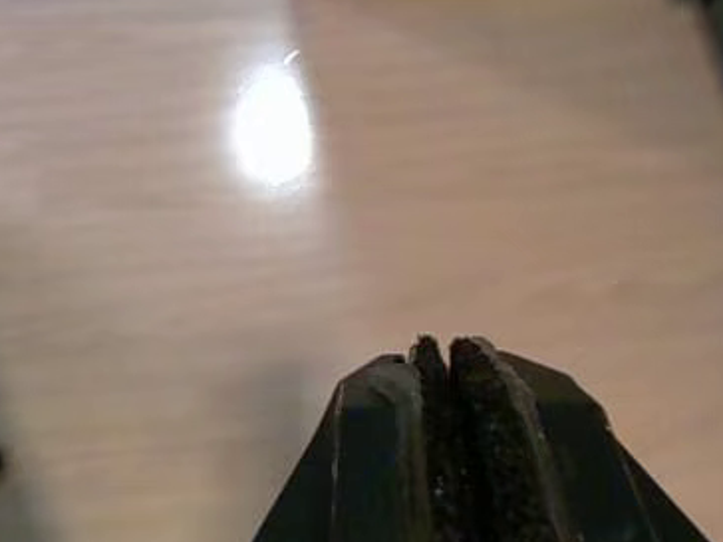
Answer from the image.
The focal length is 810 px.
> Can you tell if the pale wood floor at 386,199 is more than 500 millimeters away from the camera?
Yes.
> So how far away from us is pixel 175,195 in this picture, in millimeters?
About 886 millimeters from the camera.
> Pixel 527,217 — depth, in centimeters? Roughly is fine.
86 centimeters.
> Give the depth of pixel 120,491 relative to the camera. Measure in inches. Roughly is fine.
Looks like 31 inches.
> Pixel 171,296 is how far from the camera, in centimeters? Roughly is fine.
Its depth is about 84 centimeters.
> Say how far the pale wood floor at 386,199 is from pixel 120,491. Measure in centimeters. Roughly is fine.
It comes to 40 centimeters.
